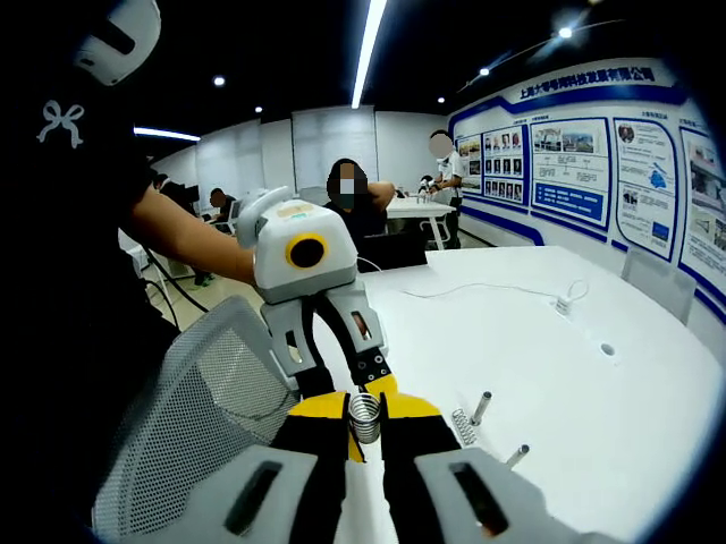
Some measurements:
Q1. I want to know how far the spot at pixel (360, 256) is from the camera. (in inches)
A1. ~27.5 inches

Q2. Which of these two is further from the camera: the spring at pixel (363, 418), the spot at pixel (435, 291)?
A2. The spot at pixel (435, 291)

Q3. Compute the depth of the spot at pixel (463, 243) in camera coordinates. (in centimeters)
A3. ~396.1 centimeters

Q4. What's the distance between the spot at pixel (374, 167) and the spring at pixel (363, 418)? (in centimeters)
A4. ~485.3 centimeters

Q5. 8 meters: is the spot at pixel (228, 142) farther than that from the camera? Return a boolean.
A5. False

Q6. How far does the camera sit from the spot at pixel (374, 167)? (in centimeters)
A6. ~436.4 centimeters

